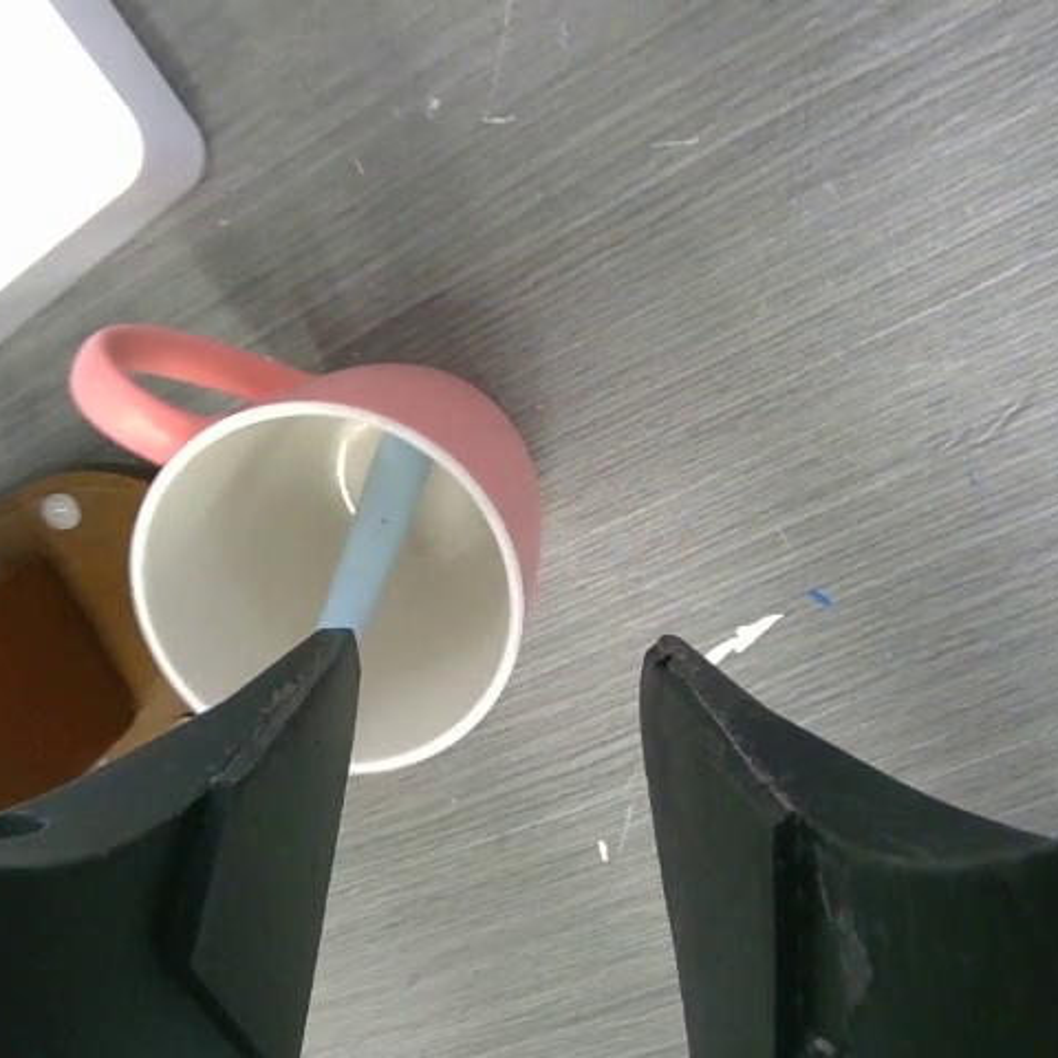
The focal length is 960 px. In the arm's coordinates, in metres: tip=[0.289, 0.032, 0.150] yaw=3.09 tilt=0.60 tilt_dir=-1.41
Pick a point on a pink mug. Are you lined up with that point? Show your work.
Pink mug: at (245, 512)
Going straight down, the gripper lands at: (519, 582)
Error right in the picture ≈ -0.075 m
Error up in the picture ≈ -0.001 m
Picture right, in the arm's axes = (cos(yaw), sin(yaw)) = (cos(3.09), sin(3.09)) = (-0.999, 0.052)
Picture up, in the arm's axes = (-sin(yaw), cos(yaw)) = (-0.052, -0.999)
Move = error right · picture right + error up · picture up = -0.075 · (-0.999, 0.052) + (-0.001) · (-0.052, -0.999) = (0.075, -0.003) m
Target = tip + move = (0.289, 0.032) + (0.075, -0.003) = (0.364, 0.029) m
Distance to move = √(0.075² + (-0.003)²) = 0.075 m
Lined up (within 0.02 m)? 0.075 ≥ 0.02, so no
